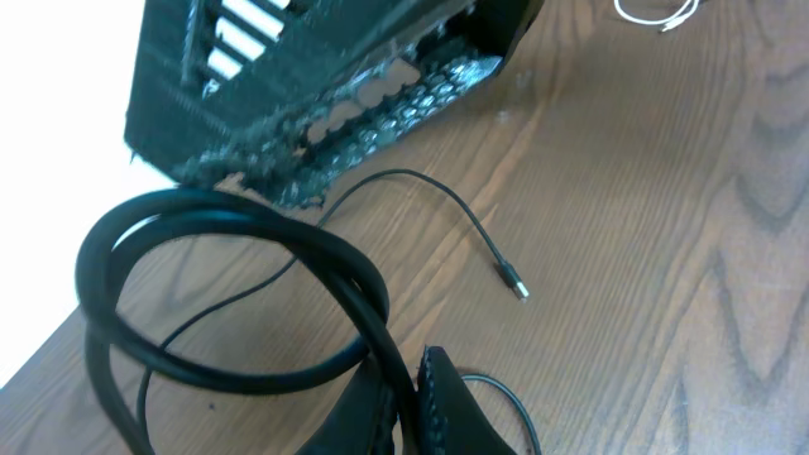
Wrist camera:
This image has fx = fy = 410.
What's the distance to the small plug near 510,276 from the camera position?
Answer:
35.7 cm
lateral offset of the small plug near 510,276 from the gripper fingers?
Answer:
8.9 cm right
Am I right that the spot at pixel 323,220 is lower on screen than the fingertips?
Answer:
no
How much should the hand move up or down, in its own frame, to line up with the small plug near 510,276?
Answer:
12.2 cm down
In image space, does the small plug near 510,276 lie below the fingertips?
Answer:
no
